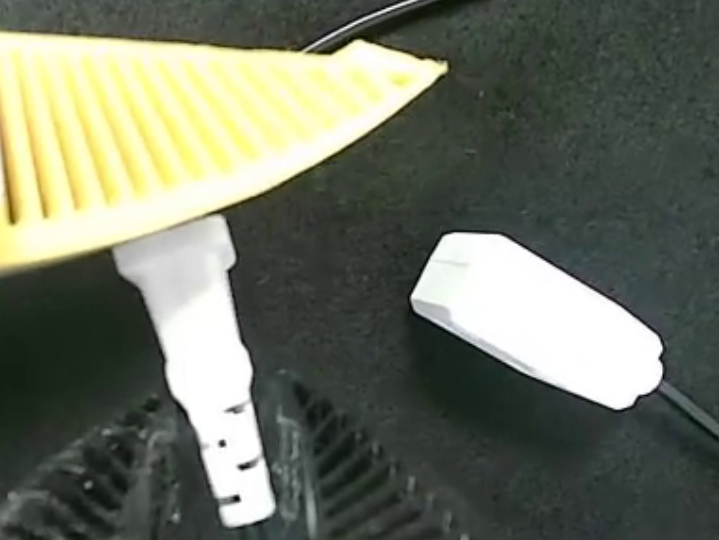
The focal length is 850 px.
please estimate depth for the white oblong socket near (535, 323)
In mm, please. The depth is 180 millimeters.
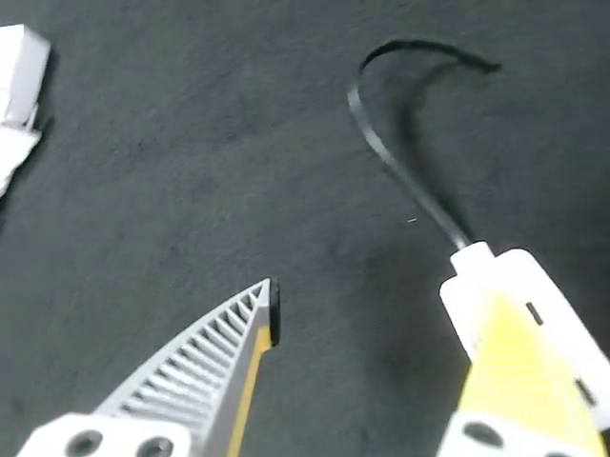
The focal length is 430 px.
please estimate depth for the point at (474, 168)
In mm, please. The depth is 149 millimeters.
